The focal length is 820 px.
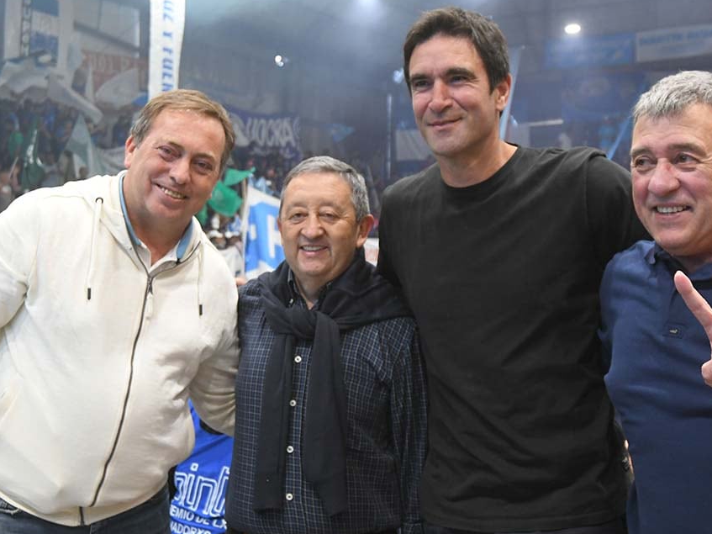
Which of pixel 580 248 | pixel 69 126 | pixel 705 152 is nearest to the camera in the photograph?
pixel 705 152

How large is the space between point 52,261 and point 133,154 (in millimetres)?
297

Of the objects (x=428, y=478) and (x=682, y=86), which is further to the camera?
(x=428, y=478)

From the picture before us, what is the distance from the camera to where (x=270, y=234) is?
4.85m

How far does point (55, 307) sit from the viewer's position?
5.15 ft

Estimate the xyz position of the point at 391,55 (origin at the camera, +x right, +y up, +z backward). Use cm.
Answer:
(76, 453, -1768)

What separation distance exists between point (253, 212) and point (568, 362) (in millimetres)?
3484

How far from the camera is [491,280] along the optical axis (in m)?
1.61

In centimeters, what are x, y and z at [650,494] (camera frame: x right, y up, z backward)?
(49, -38, -137)

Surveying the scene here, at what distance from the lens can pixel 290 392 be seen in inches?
68.3

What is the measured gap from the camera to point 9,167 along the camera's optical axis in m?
10.8

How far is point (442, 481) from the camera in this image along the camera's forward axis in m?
1.63

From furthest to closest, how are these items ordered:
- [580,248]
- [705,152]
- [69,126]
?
[69,126], [580,248], [705,152]

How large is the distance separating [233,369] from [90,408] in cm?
40

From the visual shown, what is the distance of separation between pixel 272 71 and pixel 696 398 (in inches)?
606

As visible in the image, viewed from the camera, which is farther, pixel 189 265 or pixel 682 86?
pixel 189 265

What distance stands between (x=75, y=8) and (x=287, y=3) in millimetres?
4008

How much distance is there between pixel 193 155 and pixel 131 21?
1235 cm

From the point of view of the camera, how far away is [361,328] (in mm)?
1784

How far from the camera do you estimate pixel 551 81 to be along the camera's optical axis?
16139mm

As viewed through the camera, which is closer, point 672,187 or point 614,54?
point 672,187

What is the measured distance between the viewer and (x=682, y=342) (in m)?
1.33

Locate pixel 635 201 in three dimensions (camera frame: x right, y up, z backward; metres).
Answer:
(0.48, 0.11, -1.42)
